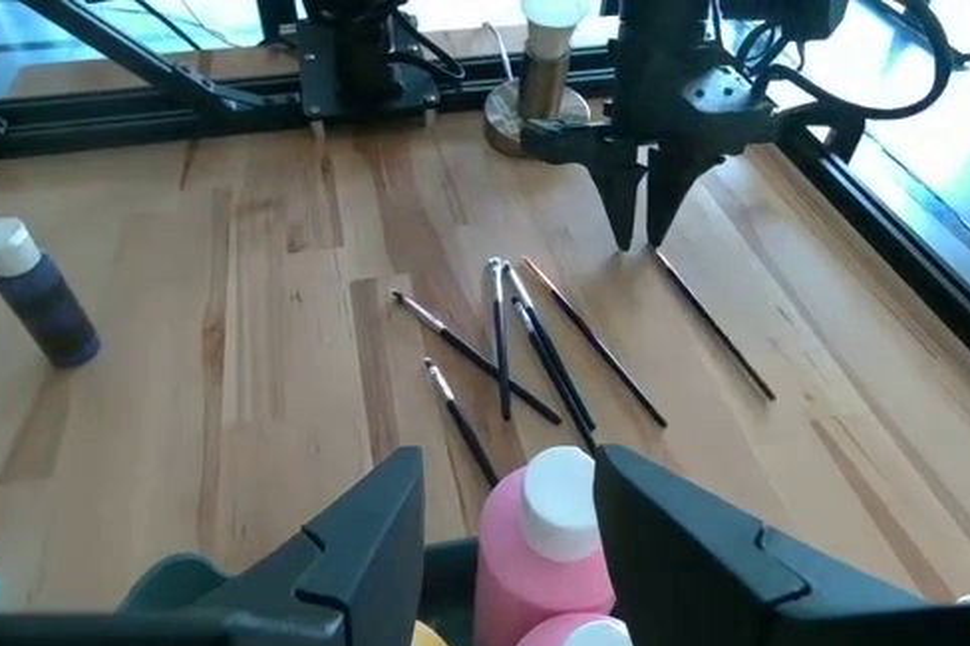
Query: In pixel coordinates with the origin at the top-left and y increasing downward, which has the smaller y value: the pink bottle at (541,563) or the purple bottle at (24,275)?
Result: The purple bottle
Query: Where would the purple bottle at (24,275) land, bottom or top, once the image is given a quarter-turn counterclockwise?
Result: Bottom
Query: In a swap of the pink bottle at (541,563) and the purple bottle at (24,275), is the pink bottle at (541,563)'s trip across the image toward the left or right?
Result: Left
